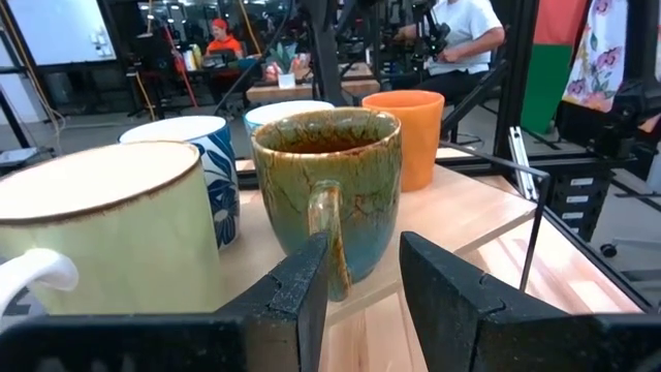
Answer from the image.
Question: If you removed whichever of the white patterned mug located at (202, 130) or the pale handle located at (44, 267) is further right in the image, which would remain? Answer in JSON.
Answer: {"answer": "the pale handle"}

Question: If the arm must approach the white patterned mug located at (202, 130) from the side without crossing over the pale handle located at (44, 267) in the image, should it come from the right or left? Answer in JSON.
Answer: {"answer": "right"}

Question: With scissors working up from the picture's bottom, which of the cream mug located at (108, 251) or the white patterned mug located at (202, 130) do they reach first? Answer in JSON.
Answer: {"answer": "the cream mug"}

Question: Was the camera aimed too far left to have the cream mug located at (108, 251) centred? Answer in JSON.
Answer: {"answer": "no"}

